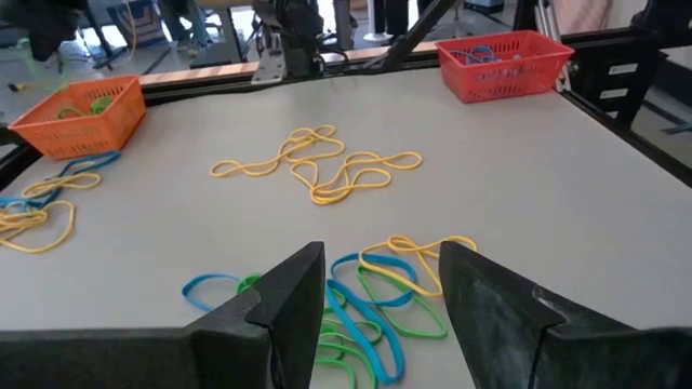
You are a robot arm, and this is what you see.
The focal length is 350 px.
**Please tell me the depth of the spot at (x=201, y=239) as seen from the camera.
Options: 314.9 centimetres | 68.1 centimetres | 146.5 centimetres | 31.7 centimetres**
31.7 centimetres

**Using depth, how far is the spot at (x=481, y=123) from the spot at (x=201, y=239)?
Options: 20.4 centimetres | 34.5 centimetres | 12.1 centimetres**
34.5 centimetres

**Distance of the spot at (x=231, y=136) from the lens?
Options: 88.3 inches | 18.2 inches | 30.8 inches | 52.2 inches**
18.2 inches

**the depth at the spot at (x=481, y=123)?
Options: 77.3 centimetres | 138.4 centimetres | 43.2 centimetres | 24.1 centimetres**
43.2 centimetres

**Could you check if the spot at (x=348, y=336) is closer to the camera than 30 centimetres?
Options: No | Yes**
Yes

